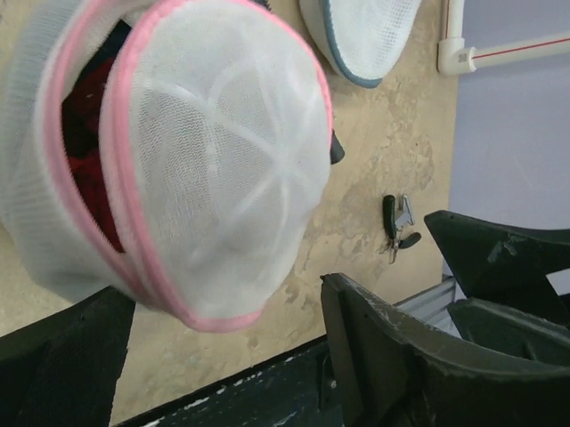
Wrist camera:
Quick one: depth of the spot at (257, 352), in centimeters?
around 36.1 centimeters
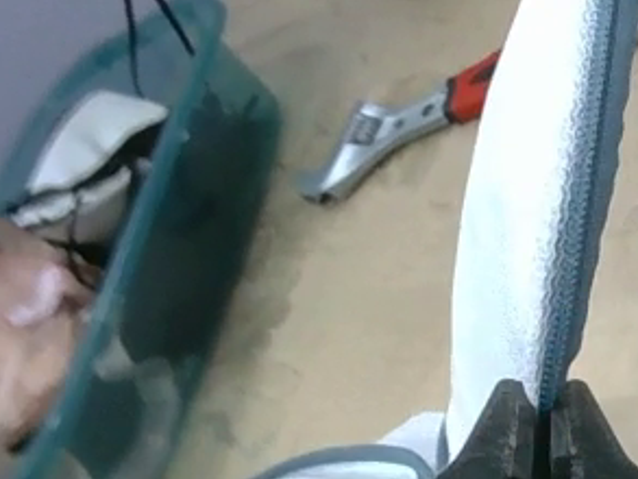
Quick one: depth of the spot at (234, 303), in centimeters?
around 60.5 centimeters
